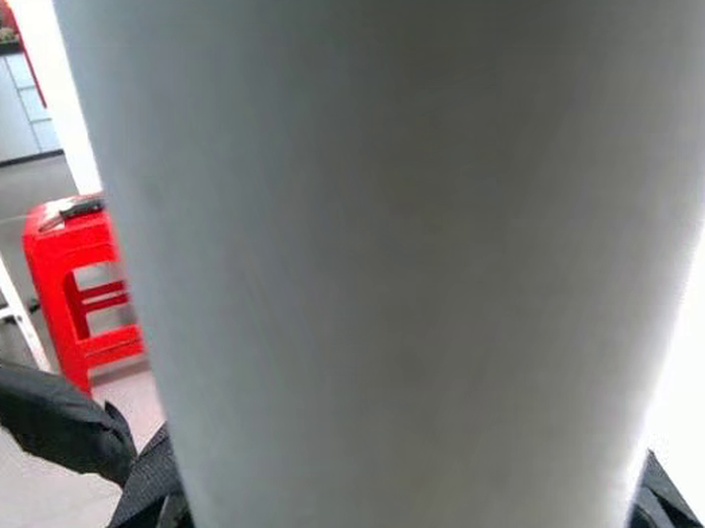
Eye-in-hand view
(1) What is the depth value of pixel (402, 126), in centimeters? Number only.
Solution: 4.2
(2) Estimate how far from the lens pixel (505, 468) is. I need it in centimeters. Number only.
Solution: 5.4
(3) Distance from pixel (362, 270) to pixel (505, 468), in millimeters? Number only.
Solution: 26
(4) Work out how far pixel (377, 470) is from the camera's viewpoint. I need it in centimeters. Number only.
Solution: 5.3
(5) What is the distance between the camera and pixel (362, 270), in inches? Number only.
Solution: 1.8
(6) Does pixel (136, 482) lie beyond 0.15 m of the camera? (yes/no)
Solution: No.
